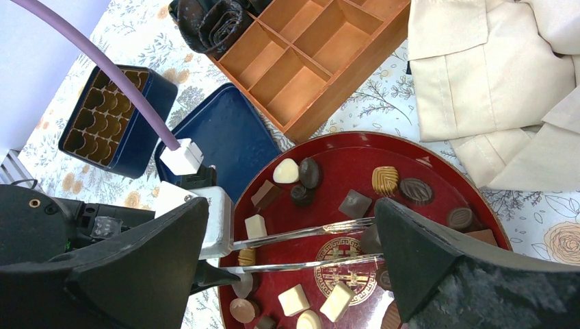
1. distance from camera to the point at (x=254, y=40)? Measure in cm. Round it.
44 cm
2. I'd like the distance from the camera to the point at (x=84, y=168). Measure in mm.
588 mm
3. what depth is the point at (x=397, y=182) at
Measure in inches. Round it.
12 in
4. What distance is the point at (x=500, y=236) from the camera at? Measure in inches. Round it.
10 in
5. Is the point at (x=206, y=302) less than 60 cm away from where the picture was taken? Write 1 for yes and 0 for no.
1
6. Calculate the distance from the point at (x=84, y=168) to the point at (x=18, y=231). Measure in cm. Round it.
53 cm
